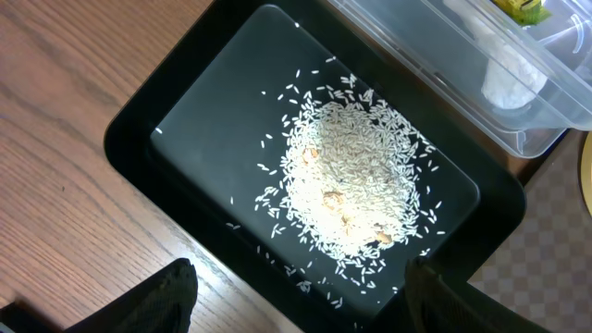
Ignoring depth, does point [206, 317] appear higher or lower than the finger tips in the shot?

lower

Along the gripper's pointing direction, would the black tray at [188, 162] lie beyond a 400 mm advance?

no

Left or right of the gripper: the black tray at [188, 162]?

left

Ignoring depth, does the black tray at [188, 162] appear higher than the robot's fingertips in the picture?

yes

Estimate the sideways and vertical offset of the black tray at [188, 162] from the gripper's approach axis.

92 mm to the left, 36 mm down

